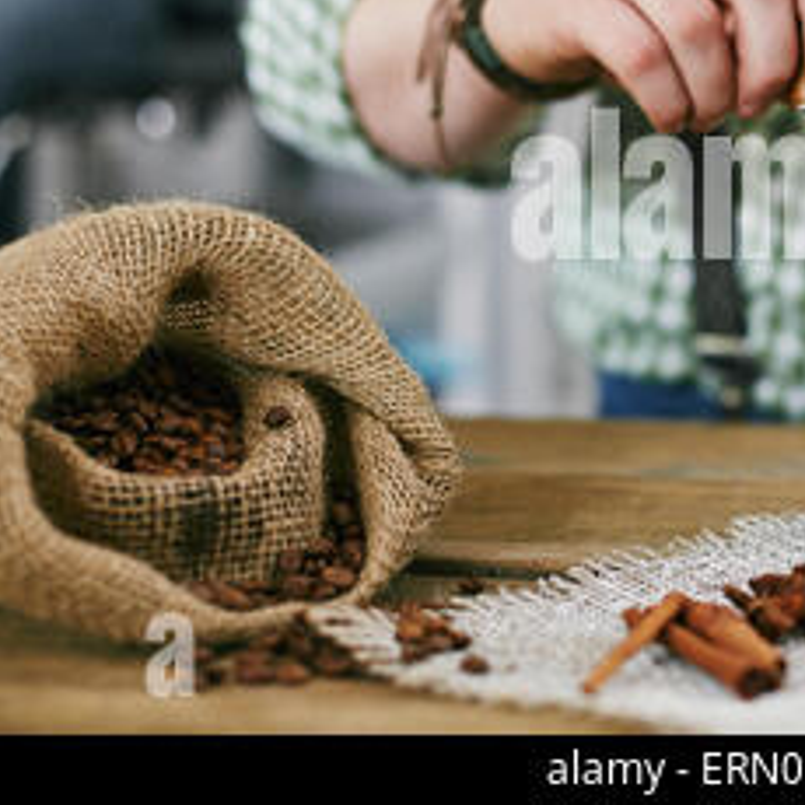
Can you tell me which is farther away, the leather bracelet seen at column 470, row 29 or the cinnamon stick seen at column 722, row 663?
leather bracelet
